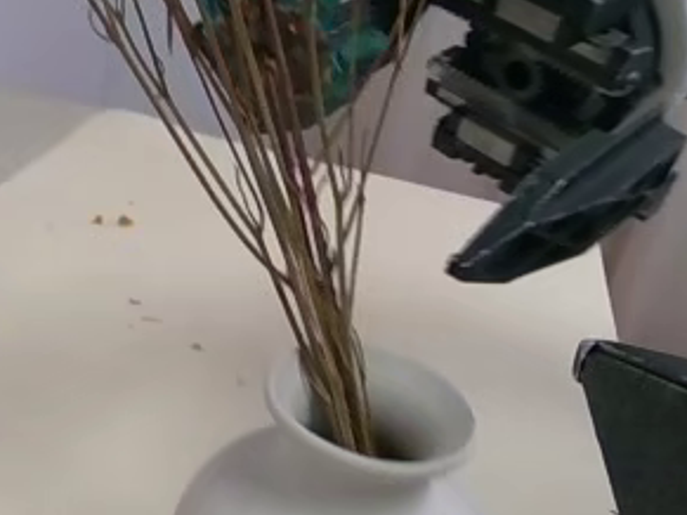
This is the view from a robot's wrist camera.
Query: From this vantage point, how far off is point (633, 57)? Reply in plain English.
Result: About 25.7 cm.
Query: Which is closer: point (286, 209), point (440, 67)? Reply in plain English.
Result: Point (286, 209) is closer to the camera.
Query: I want to know how far point (397, 428) is from the camera. Reply in plain English.
Result: Approximately 21.5 cm.
Query: From where this photo was taken, how far away is point (593, 142)? Reply in plain English.
Result: Depth: 23.4 cm.
Query: how far away is point (633, 57) from point (355, 362)
Reply in plain English.
Result: 11.5 cm
Query: Point (560, 173) is how far from the camera? Reply in plain English.
Result: It's 22.5 cm away.
Query: what depth is point (355, 362) at
Reply in plain English.
Result: It's about 20.7 cm away.
Query: Length of the straight line joining point (593, 142) and point (440, 67)? Reply in plain English.
Result: 7.0 cm or so.
